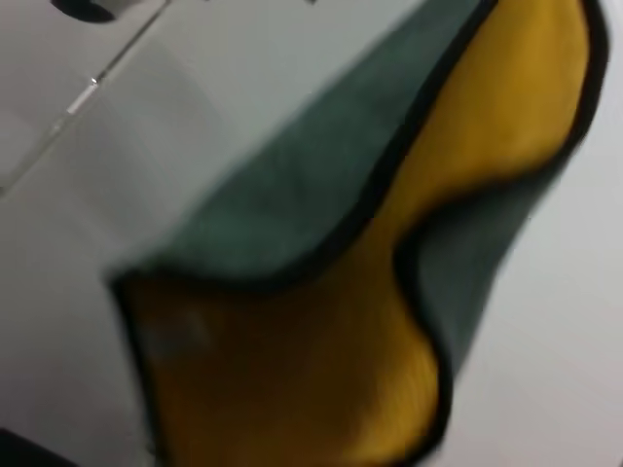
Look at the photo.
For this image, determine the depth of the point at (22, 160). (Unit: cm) Close to 52.6 centimeters.
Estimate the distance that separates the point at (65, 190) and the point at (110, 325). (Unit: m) That's roughly 0.148 meters.
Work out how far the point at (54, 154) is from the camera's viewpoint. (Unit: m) Close to 0.541 meters.
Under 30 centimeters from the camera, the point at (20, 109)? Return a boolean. False
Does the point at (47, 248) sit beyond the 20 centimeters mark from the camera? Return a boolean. True
